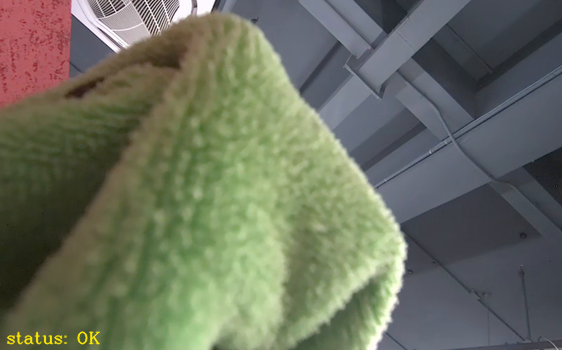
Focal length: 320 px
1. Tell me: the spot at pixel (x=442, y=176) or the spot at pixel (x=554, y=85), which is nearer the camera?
the spot at pixel (x=554, y=85)
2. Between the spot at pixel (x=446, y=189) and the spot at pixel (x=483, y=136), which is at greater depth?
the spot at pixel (x=446, y=189)
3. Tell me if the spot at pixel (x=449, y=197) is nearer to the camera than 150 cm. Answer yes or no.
no
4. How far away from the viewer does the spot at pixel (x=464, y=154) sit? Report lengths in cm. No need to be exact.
186 cm
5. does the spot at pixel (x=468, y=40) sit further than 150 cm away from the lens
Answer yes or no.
yes
